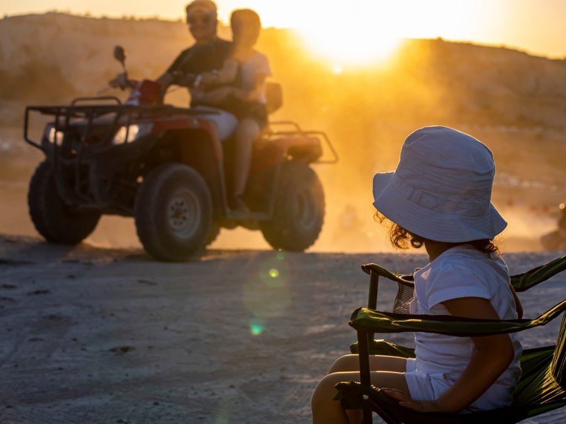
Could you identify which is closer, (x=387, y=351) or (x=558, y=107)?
(x=387, y=351)

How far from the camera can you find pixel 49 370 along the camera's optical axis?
4.32 metres

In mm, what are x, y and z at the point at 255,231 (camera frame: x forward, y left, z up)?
(19494, 621, -445)

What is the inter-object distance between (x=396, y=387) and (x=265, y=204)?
657cm

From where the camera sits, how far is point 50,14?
53.3 m

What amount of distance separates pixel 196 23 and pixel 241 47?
555mm

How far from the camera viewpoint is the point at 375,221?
2.72m

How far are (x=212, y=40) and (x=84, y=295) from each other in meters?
3.58

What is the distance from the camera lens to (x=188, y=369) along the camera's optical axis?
14.5ft

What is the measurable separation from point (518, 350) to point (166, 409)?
181 centimetres

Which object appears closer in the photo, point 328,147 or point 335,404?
point 335,404

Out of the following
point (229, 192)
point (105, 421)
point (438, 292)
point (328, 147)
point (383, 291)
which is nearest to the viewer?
point (438, 292)

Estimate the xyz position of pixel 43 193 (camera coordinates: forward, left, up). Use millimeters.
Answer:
(8469, 2304, 180)

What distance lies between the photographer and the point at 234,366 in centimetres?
448

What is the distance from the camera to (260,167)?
878 cm

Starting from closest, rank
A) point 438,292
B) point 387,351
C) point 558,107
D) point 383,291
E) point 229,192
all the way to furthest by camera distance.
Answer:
point 438,292, point 387,351, point 383,291, point 229,192, point 558,107

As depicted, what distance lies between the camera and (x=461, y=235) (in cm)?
241

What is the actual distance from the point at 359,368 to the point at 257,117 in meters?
6.36

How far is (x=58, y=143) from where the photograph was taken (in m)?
8.31

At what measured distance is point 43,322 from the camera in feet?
17.4

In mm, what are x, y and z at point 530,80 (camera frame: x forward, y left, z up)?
(71610, -20256, 10753)

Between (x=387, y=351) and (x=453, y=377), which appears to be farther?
(x=387, y=351)

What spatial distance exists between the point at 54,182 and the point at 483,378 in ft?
22.5
